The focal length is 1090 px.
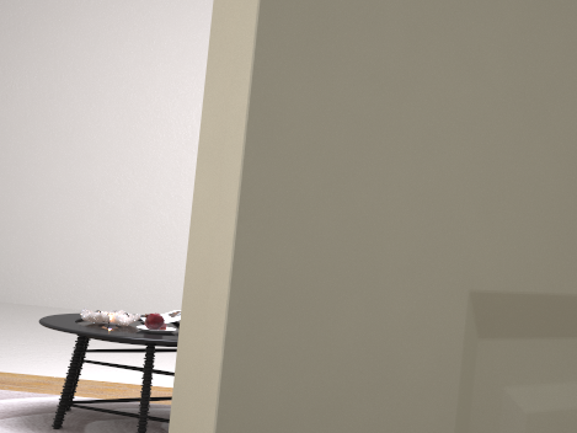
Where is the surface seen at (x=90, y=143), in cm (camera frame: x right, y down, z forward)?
(-170, -64, 988)

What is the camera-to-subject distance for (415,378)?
0.39m

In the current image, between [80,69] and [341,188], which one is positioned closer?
[341,188]

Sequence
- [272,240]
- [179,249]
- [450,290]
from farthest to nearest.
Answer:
1. [179,249]
2. [450,290]
3. [272,240]

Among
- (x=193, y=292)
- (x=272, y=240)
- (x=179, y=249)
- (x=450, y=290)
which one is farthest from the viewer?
(x=179, y=249)

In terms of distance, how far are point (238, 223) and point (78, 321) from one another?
4743 millimetres

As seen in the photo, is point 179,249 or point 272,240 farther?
point 179,249

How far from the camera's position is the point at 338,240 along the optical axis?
1.19 feet

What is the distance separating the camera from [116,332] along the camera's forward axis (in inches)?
181

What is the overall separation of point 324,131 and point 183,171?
949 centimetres

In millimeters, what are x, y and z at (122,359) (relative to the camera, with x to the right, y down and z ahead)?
(-1018, 892, 7027)

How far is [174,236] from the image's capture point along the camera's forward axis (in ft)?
32.2

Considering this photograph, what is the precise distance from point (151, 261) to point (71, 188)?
36.9 inches

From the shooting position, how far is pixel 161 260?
32.2ft

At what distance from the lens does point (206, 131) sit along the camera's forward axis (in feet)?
1.22

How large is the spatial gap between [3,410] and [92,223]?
4.92 meters

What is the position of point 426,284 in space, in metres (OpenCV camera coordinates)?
(0.05, 0.02, 0.39)

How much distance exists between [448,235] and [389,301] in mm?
37

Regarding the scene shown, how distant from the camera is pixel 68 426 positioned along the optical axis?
15.7ft

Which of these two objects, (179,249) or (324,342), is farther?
(179,249)

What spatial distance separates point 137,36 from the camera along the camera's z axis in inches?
388

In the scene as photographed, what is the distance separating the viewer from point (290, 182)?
35cm

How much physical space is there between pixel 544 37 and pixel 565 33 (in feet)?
0.05
